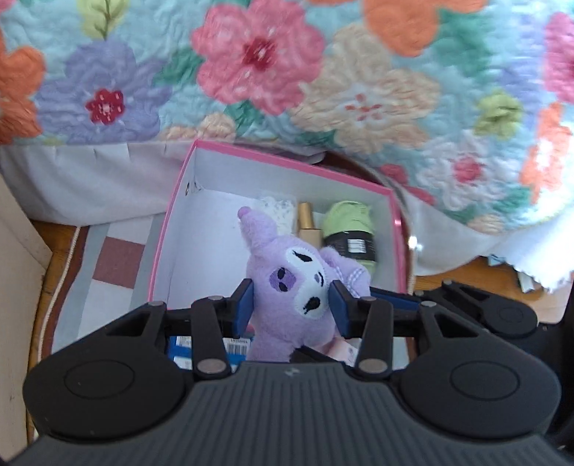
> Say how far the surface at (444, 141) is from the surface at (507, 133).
About 8.2 cm
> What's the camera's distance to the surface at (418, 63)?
About 19.8 cm
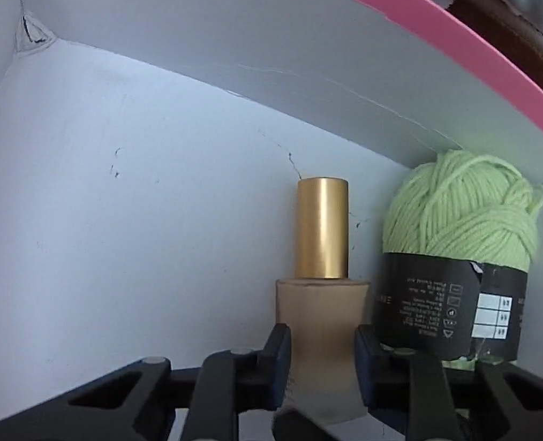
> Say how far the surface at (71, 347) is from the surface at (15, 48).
About 13.5 cm
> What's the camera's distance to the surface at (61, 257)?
About 15.4 cm
